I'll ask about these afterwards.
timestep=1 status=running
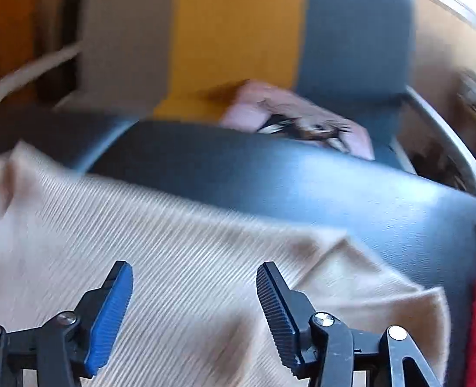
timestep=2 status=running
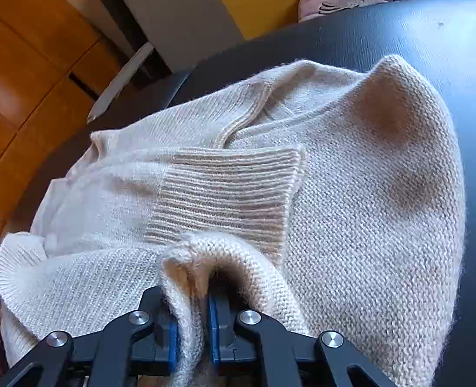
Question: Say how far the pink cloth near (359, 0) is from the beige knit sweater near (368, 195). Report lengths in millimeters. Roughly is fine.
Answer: roughly 613 mm

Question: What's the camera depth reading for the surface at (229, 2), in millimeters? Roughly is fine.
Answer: roughly 698 mm

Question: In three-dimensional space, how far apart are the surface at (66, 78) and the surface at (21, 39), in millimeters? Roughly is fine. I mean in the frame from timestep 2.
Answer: roughly 375 mm

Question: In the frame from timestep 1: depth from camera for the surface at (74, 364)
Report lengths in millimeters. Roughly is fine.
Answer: roughly 52 mm

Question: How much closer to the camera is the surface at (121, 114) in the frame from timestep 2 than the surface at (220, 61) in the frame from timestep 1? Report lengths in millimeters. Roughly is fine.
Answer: 275 mm

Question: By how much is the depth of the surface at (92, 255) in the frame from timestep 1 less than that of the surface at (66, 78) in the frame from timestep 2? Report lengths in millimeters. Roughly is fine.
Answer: 988 mm

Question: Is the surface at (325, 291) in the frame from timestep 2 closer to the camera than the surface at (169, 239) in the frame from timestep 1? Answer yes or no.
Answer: yes

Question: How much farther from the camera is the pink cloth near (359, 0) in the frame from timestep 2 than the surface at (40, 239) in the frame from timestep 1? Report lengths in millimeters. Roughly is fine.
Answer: 308 mm

